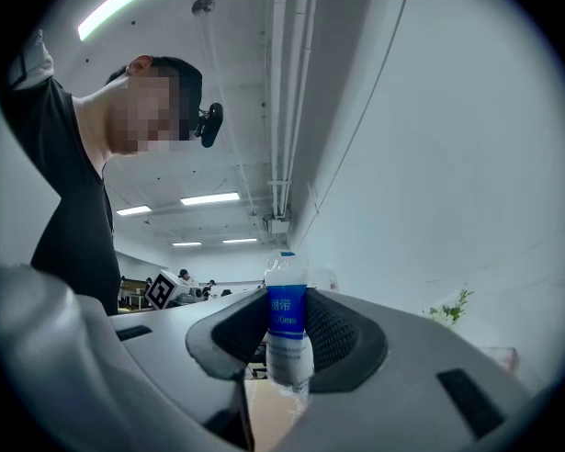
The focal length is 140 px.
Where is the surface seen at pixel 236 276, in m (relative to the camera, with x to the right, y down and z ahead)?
(-1.702, 1.861, 4.885)

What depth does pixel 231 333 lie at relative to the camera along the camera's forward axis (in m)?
0.065

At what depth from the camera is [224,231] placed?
4961 mm

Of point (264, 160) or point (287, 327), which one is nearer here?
point (287, 327)

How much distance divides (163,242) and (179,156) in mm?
4616

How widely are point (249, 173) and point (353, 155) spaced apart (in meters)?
2.514

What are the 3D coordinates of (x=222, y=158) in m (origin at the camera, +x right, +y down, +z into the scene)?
(-1.247, -1.395, 2.584)

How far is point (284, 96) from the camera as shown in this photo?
42.72 inches

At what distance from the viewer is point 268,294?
4.07 inches

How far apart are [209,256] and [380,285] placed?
5.635 metres

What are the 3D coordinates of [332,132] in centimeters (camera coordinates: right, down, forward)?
(52.3, -98.7, 124.8)

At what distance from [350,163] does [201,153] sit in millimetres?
2768

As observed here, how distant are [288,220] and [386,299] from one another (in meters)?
3.180

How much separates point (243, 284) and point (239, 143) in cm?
442.4

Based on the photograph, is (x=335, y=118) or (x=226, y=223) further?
(x=226, y=223)

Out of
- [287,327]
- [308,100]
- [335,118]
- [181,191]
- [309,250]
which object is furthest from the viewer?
[181,191]

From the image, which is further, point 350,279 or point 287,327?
point 350,279

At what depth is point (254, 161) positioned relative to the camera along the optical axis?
2.777 m

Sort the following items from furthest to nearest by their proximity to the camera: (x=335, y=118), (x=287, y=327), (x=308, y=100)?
(x=308, y=100), (x=335, y=118), (x=287, y=327)

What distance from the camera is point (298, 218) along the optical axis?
3371 millimetres

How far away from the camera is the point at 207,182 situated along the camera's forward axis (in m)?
3.049

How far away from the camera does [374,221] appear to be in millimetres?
849

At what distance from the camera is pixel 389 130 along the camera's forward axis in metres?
0.573
